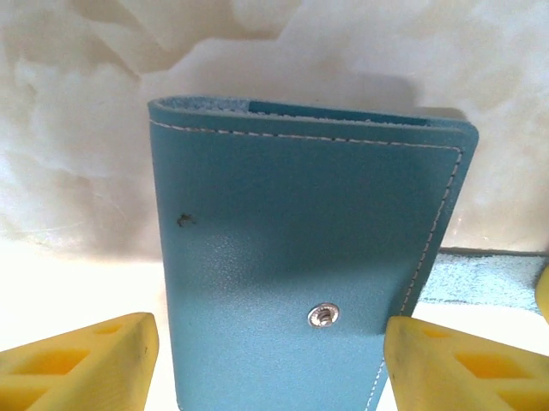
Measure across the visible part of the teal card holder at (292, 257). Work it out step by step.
True size ≈ 7.0 cm
Edge pixels: (162, 253), (437, 253)
Size in the image = 437 − 162 = 275 px
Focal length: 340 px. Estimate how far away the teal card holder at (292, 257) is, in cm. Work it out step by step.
Distance from the camera = focal length × true size / size in the image = 340 × 7.0 / 275 = 8.7 cm
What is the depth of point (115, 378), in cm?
7.0
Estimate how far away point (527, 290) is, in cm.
11.2
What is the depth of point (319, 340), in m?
0.097
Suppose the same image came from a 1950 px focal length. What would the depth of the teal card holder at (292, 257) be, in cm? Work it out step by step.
Distance from the camera = focal length × true size / size in the image = 1950 × 7.0 / 275 = 49.6 cm
